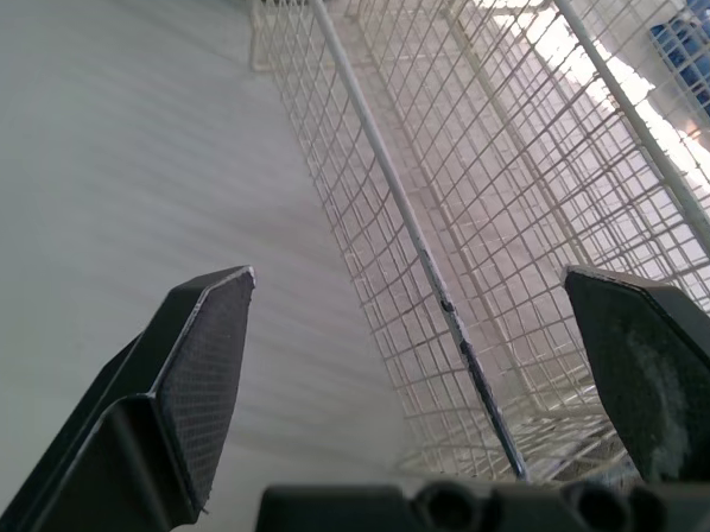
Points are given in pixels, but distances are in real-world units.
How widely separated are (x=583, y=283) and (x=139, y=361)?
0.267ft

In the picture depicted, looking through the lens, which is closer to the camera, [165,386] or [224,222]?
[165,386]

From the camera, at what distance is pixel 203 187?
25.5 cm

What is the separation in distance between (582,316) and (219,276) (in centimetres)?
7.4

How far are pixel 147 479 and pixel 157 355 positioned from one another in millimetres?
17

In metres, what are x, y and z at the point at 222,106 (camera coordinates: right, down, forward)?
(-0.079, -0.096, 0.278)

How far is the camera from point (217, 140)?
0.27 metres

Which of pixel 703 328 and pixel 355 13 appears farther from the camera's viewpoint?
pixel 355 13

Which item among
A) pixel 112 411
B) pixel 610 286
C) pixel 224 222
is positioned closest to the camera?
pixel 112 411

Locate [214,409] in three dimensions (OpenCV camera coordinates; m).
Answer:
(-0.024, 0.024, 0.079)

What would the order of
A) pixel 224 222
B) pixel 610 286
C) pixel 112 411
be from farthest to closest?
pixel 224 222
pixel 610 286
pixel 112 411

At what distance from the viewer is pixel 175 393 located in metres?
0.06

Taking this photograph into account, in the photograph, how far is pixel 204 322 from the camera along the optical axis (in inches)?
2.98

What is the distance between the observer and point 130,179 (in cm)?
24.5

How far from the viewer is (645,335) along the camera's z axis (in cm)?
7.2

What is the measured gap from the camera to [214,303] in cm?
8.0

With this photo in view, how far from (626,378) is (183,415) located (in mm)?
72

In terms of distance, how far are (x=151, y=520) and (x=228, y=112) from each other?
251 mm

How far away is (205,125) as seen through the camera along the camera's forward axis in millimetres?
271

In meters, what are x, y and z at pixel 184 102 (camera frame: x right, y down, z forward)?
(-0.100, -0.096, 0.272)

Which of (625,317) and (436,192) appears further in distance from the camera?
(436,192)

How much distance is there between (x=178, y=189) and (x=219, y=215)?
2.6 centimetres

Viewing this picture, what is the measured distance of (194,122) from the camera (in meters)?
0.27
